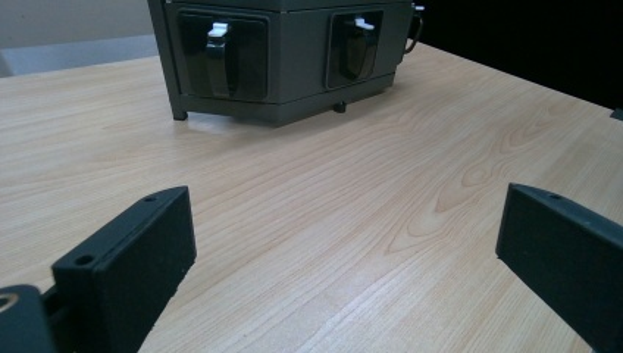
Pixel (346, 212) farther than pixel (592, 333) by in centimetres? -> 26.9 centimetres
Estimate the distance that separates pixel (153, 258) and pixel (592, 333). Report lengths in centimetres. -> 9.9 centimetres
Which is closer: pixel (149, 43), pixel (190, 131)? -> pixel (190, 131)
